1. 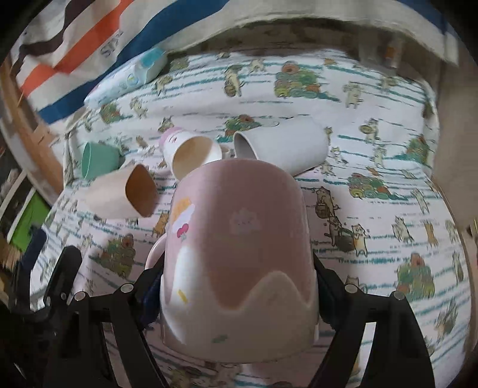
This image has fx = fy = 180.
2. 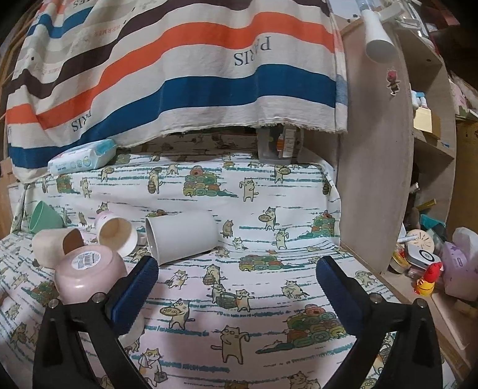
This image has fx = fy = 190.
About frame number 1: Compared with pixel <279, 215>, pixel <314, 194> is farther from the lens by 0.149 meters.
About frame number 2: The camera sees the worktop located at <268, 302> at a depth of 0.216 meters.
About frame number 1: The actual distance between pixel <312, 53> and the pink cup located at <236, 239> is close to 0.353 meters.
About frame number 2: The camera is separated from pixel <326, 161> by 0.429 meters.
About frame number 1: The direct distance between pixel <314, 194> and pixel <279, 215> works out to 0.171 meters.
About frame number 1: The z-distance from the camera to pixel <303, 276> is 0.072 meters.
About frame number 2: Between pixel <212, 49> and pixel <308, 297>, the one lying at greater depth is pixel <212, 49>.
